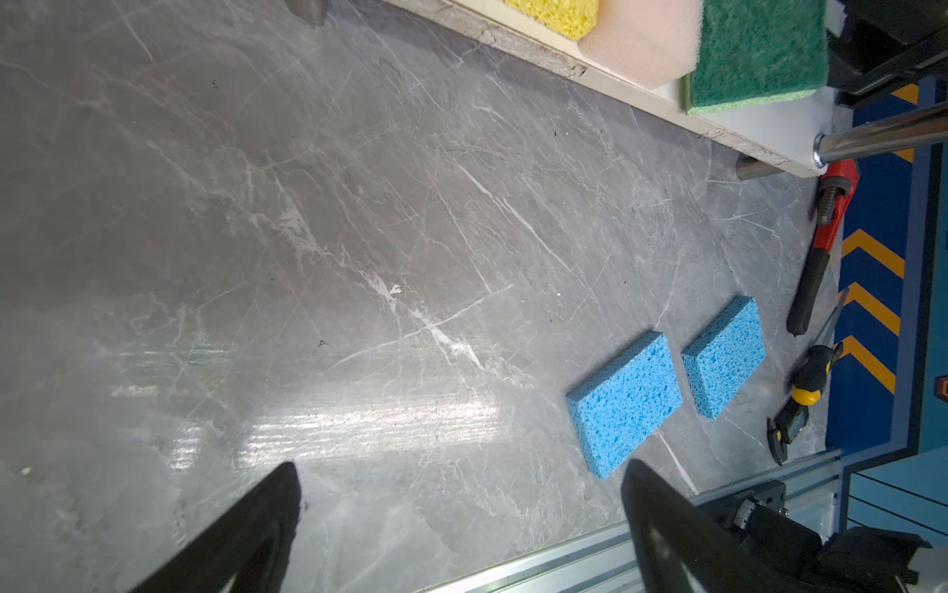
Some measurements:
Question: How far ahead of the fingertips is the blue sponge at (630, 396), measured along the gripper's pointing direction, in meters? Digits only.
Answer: 0.16

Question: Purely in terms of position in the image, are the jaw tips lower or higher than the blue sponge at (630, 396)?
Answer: Lower.

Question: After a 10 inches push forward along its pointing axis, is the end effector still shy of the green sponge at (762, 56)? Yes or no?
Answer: No.

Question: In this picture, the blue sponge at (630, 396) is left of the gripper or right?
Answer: right

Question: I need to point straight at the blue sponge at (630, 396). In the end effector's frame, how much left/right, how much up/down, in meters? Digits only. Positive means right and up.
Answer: 0.15, -0.12

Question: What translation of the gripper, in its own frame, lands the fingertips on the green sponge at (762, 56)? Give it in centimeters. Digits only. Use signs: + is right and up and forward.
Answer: 19, 12, 19

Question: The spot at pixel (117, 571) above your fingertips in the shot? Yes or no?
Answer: No.

